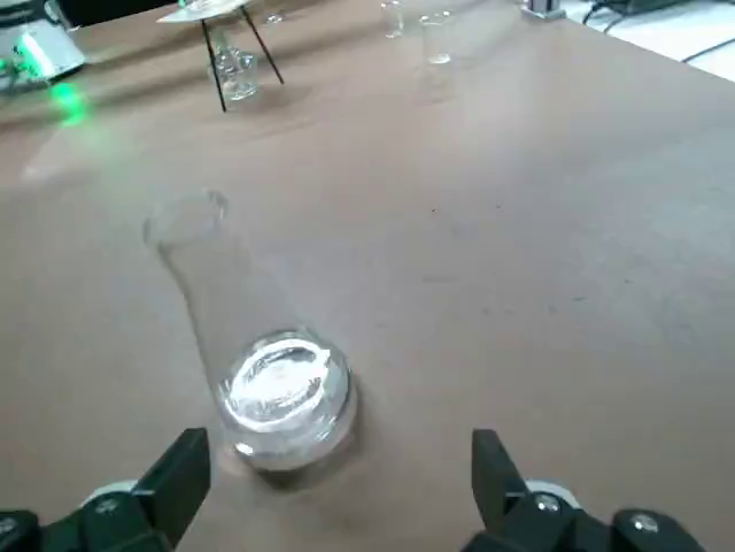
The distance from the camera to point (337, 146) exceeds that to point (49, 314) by 130 mm.
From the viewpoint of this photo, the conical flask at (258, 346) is 281 mm away.
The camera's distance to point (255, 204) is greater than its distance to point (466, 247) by 108 mm.
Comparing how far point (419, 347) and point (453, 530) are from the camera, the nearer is point (453, 530).
